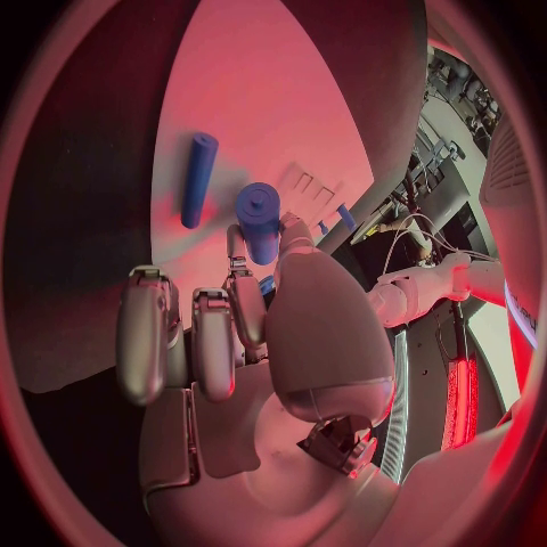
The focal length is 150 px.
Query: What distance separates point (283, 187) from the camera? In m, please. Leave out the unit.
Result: 0.137
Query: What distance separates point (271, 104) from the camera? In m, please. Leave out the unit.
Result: 0.072
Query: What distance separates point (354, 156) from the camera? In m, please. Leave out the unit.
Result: 0.163
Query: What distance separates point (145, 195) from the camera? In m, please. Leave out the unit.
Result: 0.070
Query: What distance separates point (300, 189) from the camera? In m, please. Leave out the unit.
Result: 0.138
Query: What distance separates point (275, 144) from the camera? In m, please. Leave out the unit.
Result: 0.098
